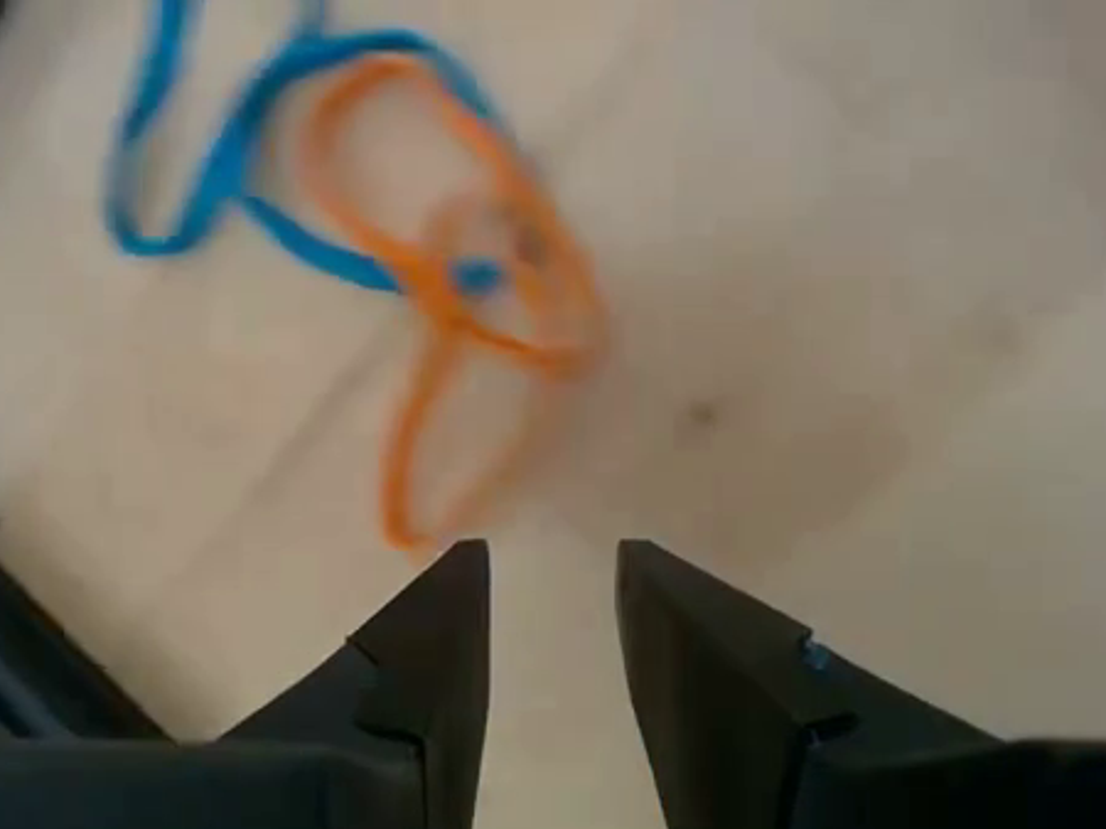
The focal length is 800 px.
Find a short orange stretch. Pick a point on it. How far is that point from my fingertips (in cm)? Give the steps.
Where the fingertips would meet: pixel (557, 589), depth ≈ 11.0 cm
Short orange stretch: pixel (544, 266), depth ≈ 15.3 cm
Forward = object depth − fingertip depth = 15.3 − 11.0 = 4.3 cm
Right of the fingertips ≈ 0.2 cm
Down from the fingertips ≈ -5.4 cm
Straight-line distance = √(forward² + right² + down²) = √(4.3² + 0.2² + (-5.4)²) = 6.9 cm
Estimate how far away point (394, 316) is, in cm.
16.2
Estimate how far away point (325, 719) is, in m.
0.061
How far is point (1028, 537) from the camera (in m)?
0.145
